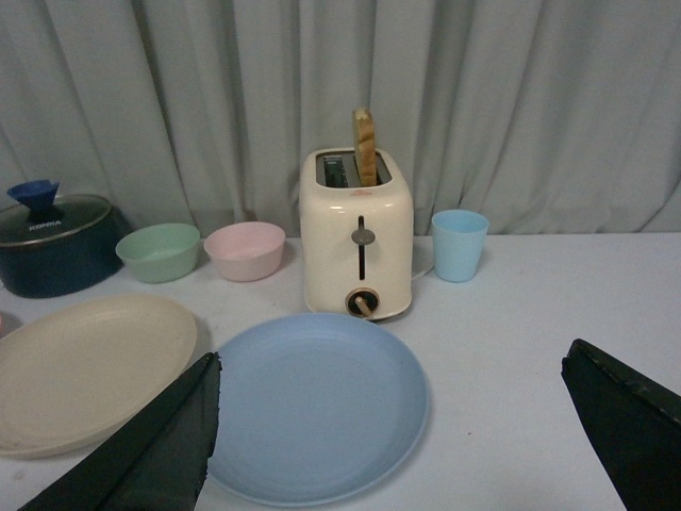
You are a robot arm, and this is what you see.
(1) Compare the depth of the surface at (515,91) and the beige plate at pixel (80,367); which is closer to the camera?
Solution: The nearer to the camera, of the surface at (515,91) and the beige plate at pixel (80,367), is the beige plate at pixel (80,367).
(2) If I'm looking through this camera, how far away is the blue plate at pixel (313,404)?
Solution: The estimated depth of the blue plate at pixel (313,404) from the camera is 41.4 cm.
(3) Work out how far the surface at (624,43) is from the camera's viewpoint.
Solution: From the look of it, the surface at (624,43) is 54.1 cm from the camera.
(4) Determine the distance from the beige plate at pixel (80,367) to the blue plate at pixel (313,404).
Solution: The actual distance between the beige plate at pixel (80,367) and the blue plate at pixel (313,404) is close to 26.3 cm.
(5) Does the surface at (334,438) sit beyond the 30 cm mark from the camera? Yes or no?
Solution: Yes
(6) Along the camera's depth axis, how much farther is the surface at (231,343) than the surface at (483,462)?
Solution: The range offset of the surface at (231,343) beyond the surface at (483,462) is 9.6 cm.
